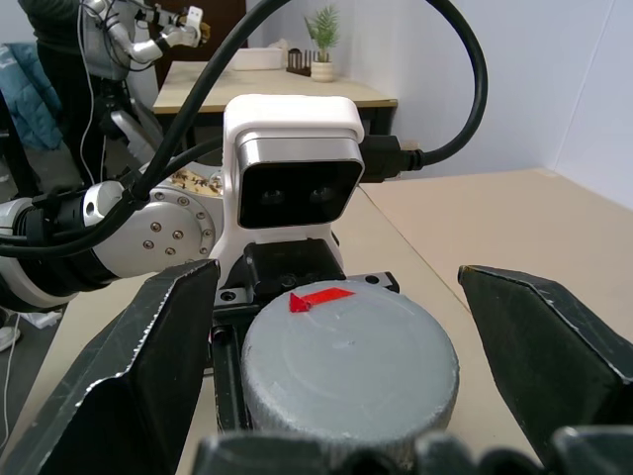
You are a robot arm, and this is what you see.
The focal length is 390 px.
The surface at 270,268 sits 14.8 cm from the camera.
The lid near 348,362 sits 8.3 cm from the camera.
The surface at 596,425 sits 6.0 cm from the camera.
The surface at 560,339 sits 6.7 cm from the camera.
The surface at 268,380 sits 7.7 cm from the camera.
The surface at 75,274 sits 22.6 cm from the camera.
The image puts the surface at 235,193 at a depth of 13.8 cm.
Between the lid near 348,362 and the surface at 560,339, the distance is 3.9 cm.
